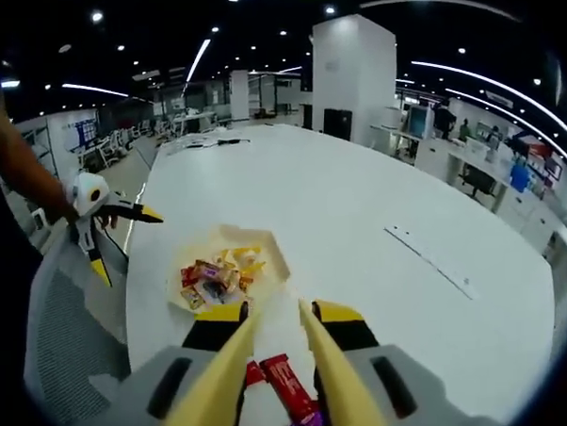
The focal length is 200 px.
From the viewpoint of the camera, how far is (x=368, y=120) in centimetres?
256.4

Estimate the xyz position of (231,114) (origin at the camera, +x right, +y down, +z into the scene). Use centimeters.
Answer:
(-166.0, -315.0, 562.7)

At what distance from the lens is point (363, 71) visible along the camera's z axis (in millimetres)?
2134

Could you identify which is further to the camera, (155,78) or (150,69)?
(155,78)

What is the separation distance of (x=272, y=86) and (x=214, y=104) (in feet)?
6.55

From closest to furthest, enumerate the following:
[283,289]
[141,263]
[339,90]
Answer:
[283,289]
[141,263]
[339,90]

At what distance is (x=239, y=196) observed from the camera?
571mm

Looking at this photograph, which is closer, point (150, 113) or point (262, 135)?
point (262, 135)

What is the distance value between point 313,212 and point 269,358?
36.2 centimetres

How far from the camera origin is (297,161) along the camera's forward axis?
32.89 inches

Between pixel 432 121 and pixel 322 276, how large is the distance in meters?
2.45

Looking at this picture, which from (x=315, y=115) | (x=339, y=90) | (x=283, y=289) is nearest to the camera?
(x=283, y=289)

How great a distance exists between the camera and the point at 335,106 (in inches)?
107.47

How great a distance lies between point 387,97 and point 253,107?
4.46 meters

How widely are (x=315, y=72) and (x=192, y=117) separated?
3487mm

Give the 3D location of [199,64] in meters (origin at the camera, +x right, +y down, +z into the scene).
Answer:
(-2.573, -4.580, 4.417)

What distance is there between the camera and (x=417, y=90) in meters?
4.11

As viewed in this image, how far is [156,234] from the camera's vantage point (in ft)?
1.38

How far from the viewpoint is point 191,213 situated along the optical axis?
497 mm

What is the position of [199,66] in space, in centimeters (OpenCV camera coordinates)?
(-263.6, -463.2, 456.1)

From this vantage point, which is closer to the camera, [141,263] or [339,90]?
[141,263]

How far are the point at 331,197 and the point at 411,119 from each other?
222.1 centimetres

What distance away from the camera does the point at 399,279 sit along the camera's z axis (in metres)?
0.31
